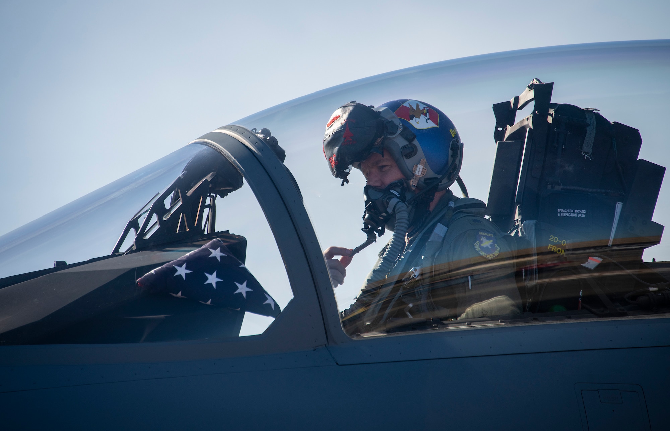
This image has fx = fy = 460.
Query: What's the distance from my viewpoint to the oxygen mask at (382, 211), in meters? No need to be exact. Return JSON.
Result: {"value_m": 1.2}
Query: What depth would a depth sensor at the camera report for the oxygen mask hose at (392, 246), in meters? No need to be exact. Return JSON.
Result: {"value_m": 1.1}
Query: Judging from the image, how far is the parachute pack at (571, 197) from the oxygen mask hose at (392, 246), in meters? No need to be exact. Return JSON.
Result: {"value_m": 0.6}
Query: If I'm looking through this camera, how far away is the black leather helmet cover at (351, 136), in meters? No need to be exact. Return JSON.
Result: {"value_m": 1.2}
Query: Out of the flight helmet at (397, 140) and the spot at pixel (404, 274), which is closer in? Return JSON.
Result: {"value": "spot at pixel (404, 274)"}
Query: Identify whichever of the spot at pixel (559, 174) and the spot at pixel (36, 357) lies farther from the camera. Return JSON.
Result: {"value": "spot at pixel (559, 174)"}
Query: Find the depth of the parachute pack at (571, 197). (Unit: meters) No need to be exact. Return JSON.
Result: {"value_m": 1.3}
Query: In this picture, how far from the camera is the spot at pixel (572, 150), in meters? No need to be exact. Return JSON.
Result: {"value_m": 1.3}
